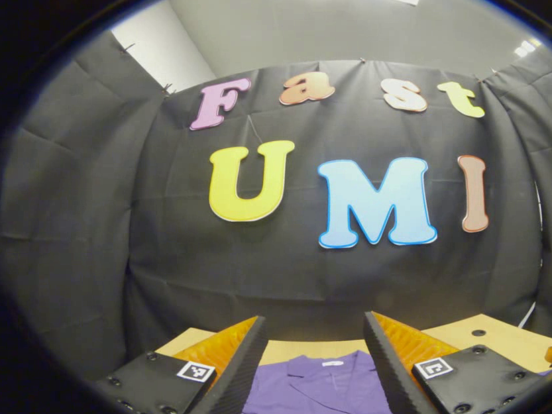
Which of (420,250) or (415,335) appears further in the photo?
(420,250)

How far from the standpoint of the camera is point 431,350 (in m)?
0.06

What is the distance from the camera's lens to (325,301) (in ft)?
2.03

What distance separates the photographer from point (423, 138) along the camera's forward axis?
637mm

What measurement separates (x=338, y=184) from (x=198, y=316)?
0.81m

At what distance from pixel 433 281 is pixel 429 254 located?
0.12 meters

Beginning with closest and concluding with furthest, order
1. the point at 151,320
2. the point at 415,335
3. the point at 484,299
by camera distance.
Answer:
the point at 415,335 → the point at 484,299 → the point at 151,320

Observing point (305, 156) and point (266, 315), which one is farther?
point (305, 156)

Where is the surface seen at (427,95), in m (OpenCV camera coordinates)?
(0.649, -0.610, 0.659)

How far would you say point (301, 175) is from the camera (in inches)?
29.69

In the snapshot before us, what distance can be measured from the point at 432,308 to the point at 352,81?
1196 millimetres

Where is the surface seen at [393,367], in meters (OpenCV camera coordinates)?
(0.048, 0.080, 0.056)

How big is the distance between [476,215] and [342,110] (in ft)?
2.42

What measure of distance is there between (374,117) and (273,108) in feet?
1.51

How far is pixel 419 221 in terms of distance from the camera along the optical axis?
0.58 metres

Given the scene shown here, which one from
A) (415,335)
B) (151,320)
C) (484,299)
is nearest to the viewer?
(415,335)

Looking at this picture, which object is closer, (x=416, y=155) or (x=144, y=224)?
(x=416, y=155)

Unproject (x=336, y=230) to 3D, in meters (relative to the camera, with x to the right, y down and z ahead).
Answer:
(0.197, 0.087, 0.661)

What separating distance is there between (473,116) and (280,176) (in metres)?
0.98

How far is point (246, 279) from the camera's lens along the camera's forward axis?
70.4 centimetres

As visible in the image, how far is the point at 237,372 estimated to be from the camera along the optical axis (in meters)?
0.07

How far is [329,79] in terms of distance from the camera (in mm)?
872

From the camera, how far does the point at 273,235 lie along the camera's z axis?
72.0 centimetres
